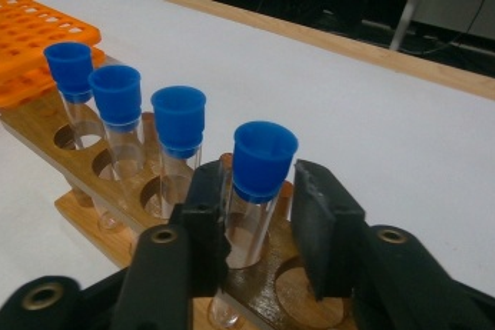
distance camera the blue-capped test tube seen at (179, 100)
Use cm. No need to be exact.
~10 centimeters
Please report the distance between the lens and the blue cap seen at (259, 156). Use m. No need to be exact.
~0.07 meters
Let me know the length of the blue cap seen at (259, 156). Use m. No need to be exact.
~0.02 meters
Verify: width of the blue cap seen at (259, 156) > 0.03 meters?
No
